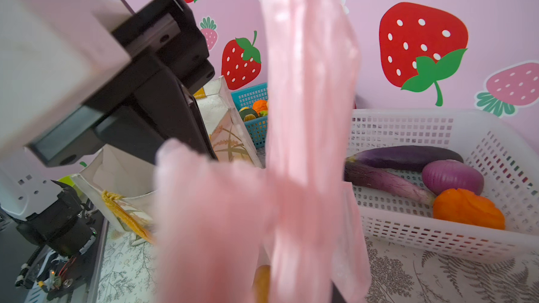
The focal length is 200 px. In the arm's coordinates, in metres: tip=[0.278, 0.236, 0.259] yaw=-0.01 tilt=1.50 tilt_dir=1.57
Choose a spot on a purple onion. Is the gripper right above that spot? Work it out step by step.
Purple onion: pixel (445, 174)
Where the gripper would land: below the picture
Offset right in the picture ≈ 0.271 m
Offset up in the picture ≈ 0.189 m
Picture right, in the arm's axes = (cos(yaw), sin(yaw)) = (cos(-0.01), sin(-0.01)) = (1.000, -0.010)
Picture up, in the arm's axes = (-sin(yaw), cos(yaw)) = (0.010, 1.000)
Move = offset right × picture right + offset up × picture up = 0.271 × (1.000, -0.010) + 0.189 × (0.010, 1.000) = (0.273, 0.186) m
New position = tip + move = (0.278, 0.236) + (0.273, 0.186) = (0.551, 0.422) m
Length of the move = √(0.273² + 0.186²) = 0.330 m
Lined up (within 0.02 m)? 0.330 ≥ 0.02, so no
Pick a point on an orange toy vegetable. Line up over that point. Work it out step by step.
Orange toy vegetable: pixel (461, 207)
Where the gripper would land: below the picture
Offset right in the picture ≈ 0.254 m
Offset up in the picture ≈ 0.136 m
Picture right, in the arm's axes = (cos(yaw), sin(yaw)) = (cos(-0.01), sin(-0.01)) = (1.000, -0.010)
Picture up, in the arm's axes = (-sin(yaw), cos(yaw)) = (0.010, 1.000)
Move = offset right × picture right + offset up × picture up = 0.254 × (1.000, -0.010) + 0.136 × (0.010, 1.000) = (0.255, 0.133) m
New position = tip + move = (0.278, 0.236) + (0.255, 0.133) = (0.533, 0.369) m
Length of the move = √(0.255² + 0.133²) = 0.288 m
Lined up to begin with (within 0.02 m)? 0.288 ≥ 0.02, so no
